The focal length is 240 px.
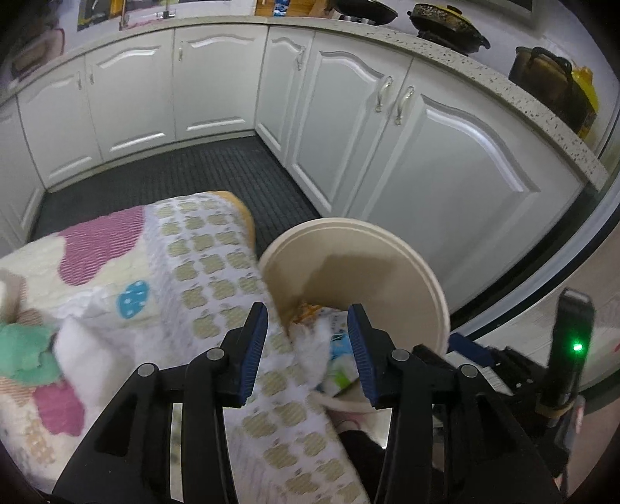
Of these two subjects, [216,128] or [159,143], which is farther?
[216,128]

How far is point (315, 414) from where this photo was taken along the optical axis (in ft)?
0.45

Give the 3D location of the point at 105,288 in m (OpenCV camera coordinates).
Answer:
(-0.172, 0.030, 0.149)

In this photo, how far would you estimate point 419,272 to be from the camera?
0.33 m

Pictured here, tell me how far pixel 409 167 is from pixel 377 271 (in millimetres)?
289

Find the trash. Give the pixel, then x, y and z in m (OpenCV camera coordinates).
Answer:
(333, 361), at (0.047, 0.187, 0.386)

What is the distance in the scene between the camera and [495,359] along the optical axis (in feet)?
0.50

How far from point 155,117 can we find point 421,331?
1377 mm

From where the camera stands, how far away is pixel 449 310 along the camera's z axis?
0.51 metres

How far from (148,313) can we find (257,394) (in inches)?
3.97

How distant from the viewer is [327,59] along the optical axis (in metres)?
0.58

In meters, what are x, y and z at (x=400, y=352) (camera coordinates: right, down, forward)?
(0.034, 0.036, 0.077)

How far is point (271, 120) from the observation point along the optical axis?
1061mm

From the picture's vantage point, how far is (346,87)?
1.887 ft

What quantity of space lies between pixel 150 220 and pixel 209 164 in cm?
103.2

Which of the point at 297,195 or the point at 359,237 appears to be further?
the point at 297,195

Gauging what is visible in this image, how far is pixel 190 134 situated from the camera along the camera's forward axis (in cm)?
109.5

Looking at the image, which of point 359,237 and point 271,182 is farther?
point 271,182
